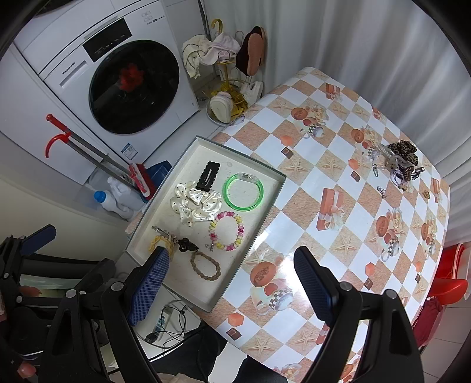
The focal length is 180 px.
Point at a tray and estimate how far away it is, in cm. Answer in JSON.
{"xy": [182, 280], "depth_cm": 32.2}
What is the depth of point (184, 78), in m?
0.826
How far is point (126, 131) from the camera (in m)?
0.780
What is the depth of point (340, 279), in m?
0.294
